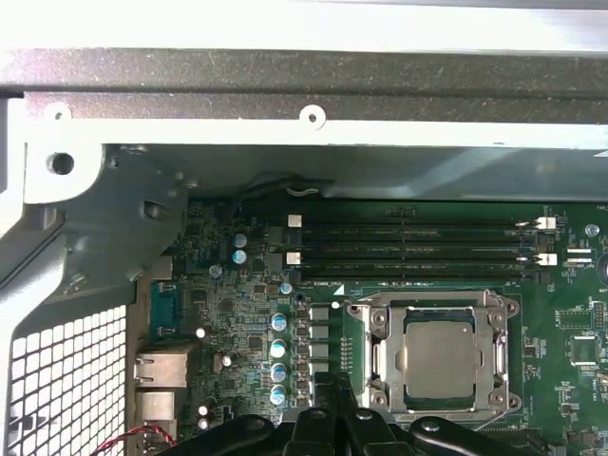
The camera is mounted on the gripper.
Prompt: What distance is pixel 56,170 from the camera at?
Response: 0.076 m

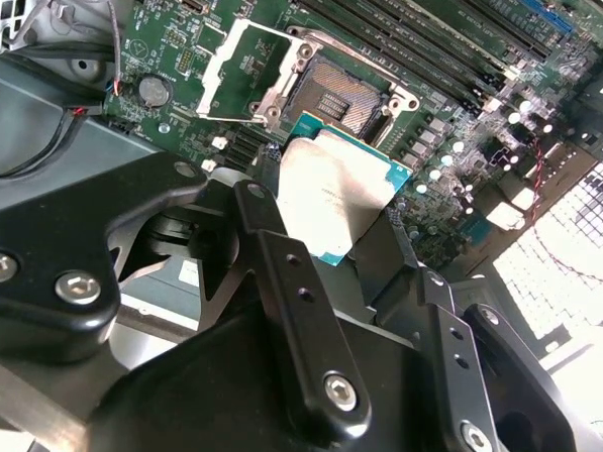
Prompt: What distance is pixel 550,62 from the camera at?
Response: 0.261 m

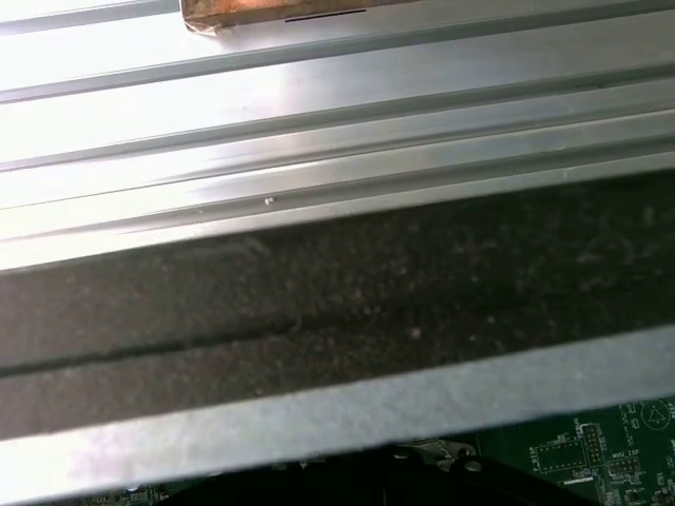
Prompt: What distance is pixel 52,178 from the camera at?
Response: 0.216 m

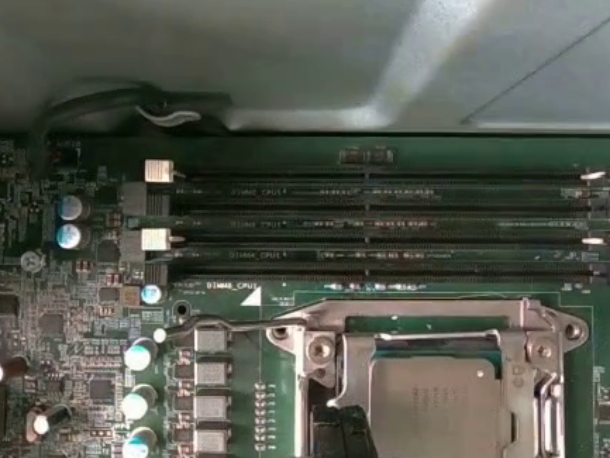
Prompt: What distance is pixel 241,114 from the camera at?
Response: 0.172 m

